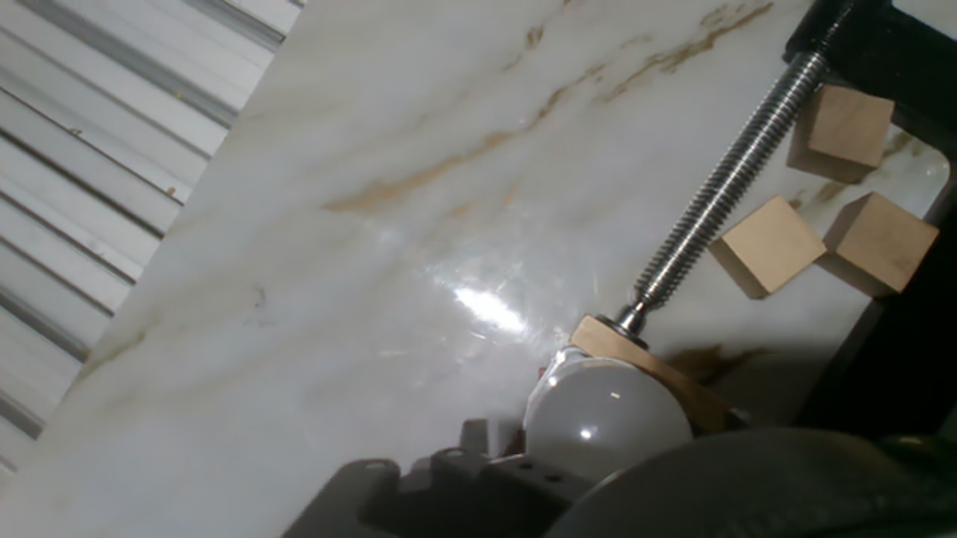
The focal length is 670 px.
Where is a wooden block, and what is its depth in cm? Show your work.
Location: (772, 245)
Endpoints: (731, 277), (803, 221)
Apparent size = √((803 - 731)² + (277 - 221)²) = 91 px
Physical size ≈ 3.7 cm
Distance from the camera = focal length · physical size / apparent size = 670 · 3.7 / 91 = 27.2 cm
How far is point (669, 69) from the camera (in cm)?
31.6
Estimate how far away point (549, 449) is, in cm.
19.8
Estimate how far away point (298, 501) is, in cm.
31.6
